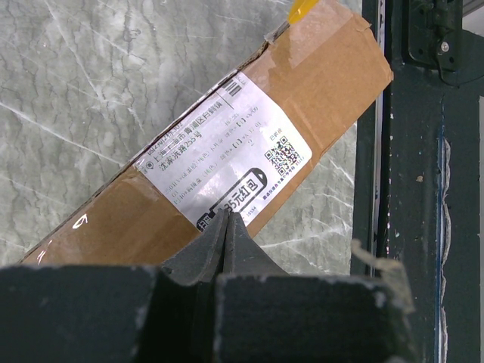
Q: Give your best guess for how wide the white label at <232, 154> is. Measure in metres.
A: About 0.075 metres, judging by the image.
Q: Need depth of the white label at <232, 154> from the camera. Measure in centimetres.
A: Its depth is about 15.2 centimetres.
